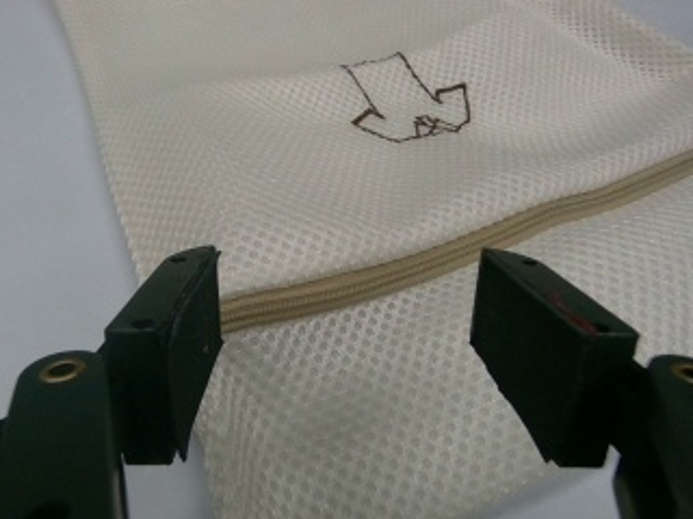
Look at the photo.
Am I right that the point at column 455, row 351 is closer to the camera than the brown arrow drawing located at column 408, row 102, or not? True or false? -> True.
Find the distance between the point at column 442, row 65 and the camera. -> It's roughly 24.1 cm from the lens.
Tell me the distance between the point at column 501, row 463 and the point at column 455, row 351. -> My estimate is 3.3 cm.
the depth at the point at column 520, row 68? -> Roughly 24.4 cm from the viewpoint.
